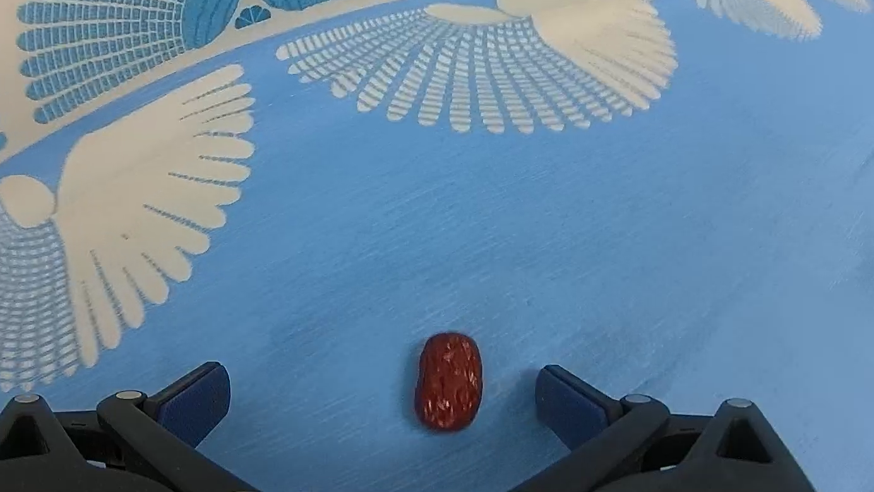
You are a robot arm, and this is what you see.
the wrinkled dark red date width: 2.0 cm.
the wrinkled dark red date distance from viewpoint: 13.7 cm.
